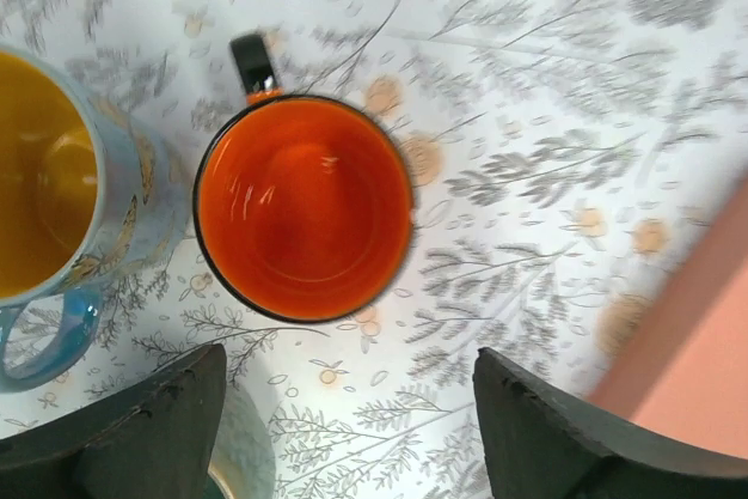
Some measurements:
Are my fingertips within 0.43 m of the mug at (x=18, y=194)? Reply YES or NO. YES
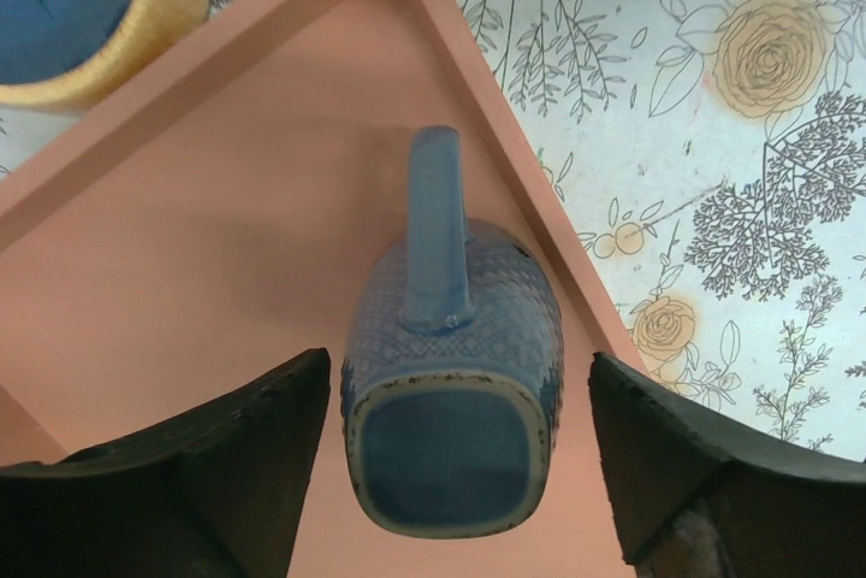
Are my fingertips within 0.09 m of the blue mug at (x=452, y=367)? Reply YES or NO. YES
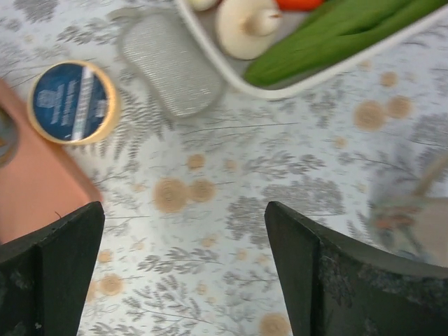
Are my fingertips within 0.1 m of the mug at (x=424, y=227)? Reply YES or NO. NO
